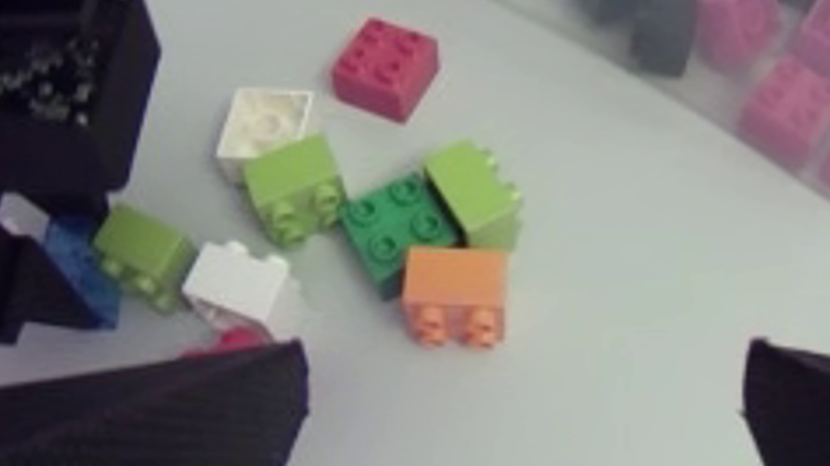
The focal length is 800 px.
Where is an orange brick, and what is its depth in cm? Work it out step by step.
Pixel: (453, 278)
Edge pixels: (404, 296), (506, 296)
Span in the image = 506 − 404 = 102 px
Physical span ≈ 3.1 cm
Depth = focal length × physical span ÷ span in the image = 800 × 3.1 ÷ 102 = 24.3 cm
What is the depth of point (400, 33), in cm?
30.7
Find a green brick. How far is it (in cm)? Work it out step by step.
Pixel: (299, 194)
Edge pixels: (276, 148), (317, 229)
Span in the image = √((317 − 276)² + (229 − 148)²) = 91 px
Physical span ≈ 3.2 cm
Depth = focal length × physical span ÷ span in the image = 800 × 3.2 ÷ 91 = 28.1 cm
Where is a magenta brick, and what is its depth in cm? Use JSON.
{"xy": [796, 96], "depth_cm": 26.8}
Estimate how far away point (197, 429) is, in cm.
7.4
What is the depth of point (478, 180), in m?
0.262
